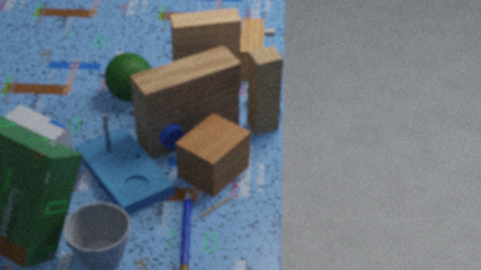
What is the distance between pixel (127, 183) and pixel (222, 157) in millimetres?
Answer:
about 113 millimetres
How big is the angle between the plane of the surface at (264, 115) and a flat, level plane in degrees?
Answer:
about 90 degrees
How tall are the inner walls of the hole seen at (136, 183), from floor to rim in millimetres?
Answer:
about 4 millimetres
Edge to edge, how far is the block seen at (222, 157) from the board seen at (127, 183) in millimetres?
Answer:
about 17 millimetres
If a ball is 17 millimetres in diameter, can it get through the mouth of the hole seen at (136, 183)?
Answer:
yes
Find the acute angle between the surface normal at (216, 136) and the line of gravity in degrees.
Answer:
about 0 degrees
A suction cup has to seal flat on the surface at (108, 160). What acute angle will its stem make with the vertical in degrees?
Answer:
about 0 degrees
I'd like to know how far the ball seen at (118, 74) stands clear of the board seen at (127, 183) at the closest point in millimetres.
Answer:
about 49 millimetres
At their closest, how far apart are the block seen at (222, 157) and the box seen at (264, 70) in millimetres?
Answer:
about 47 millimetres
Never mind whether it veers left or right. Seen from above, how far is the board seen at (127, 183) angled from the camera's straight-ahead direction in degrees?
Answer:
about 35 degrees
